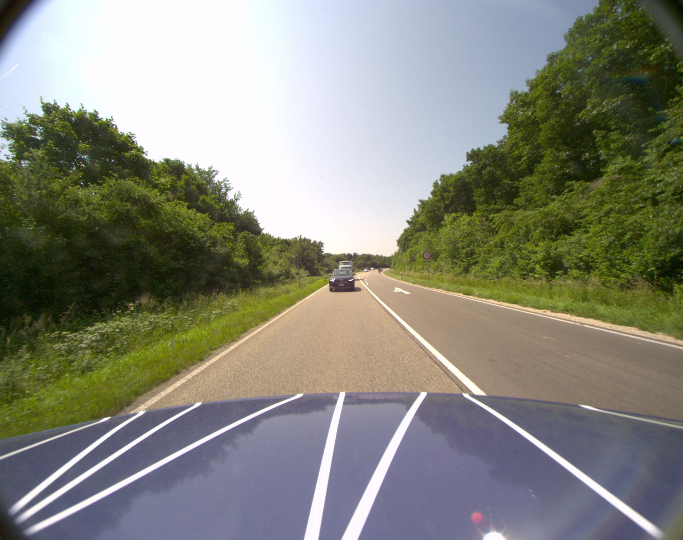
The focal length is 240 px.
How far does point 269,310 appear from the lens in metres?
9.60

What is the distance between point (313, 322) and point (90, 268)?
11.2m

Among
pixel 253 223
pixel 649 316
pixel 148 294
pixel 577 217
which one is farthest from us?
pixel 253 223

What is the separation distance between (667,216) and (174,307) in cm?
1724

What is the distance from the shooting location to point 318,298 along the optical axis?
48.4 ft

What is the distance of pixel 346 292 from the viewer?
1761cm

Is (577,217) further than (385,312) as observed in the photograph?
Yes

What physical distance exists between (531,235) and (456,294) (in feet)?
21.6

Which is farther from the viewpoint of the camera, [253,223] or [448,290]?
[253,223]

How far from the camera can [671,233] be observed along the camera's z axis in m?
7.52

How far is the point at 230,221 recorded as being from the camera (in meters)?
36.7

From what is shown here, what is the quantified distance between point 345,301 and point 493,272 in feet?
37.2

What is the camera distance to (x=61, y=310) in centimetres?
686

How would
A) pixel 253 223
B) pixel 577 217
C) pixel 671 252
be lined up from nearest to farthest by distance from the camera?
pixel 671 252 < pixel 577 217 < pixel 253 223

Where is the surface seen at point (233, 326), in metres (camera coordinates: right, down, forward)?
(-3.20, 1.56, 7.01)

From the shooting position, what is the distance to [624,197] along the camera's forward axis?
39.9 feet

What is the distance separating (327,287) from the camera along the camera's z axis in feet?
75.5

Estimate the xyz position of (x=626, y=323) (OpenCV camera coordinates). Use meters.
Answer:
(6.73, 1.20, 5.68)

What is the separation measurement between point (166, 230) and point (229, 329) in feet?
22.3

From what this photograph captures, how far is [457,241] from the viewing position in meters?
24.6

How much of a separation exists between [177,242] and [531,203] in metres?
31.4

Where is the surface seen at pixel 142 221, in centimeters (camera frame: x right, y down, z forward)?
(-783, -200, 939)
